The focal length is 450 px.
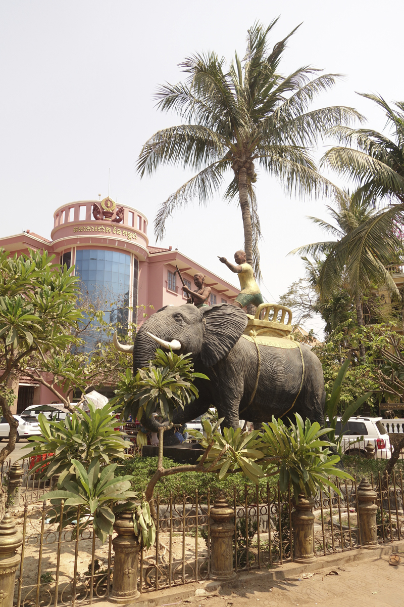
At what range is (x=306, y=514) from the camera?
172 inches

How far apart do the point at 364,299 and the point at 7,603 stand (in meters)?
16.5

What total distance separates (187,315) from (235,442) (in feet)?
7.64

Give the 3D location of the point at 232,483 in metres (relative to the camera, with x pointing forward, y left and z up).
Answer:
(5.74, -0.38, -2.27)

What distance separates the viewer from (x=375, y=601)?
373cm

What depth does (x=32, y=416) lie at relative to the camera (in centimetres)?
1778

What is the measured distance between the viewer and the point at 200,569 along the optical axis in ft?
13.2

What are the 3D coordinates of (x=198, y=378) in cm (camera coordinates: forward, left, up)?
(645, 5, -106)

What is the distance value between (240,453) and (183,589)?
115cm

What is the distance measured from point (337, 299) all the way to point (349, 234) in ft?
28.8

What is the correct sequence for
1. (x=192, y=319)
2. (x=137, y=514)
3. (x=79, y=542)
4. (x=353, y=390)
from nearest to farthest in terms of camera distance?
(x=137, y=514), (x=79, y=542), (x=192, y=319), (x=353, y=390)

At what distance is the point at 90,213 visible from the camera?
23344mm

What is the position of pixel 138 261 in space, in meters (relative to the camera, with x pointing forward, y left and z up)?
(25.58, 3.60, 2.35)

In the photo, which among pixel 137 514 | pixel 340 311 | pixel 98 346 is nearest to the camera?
pixel 137 514

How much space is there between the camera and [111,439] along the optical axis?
358 centimetres

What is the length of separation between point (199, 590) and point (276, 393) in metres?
3.31

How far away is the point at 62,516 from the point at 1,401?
213 cm

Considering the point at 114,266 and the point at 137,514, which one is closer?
the point at 137,514

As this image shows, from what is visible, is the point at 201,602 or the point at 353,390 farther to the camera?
the point at 353,390

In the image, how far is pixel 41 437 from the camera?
3.61 metres

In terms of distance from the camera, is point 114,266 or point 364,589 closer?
point 364,589

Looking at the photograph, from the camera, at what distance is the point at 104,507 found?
10.8 ft

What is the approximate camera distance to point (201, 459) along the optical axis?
3768mm
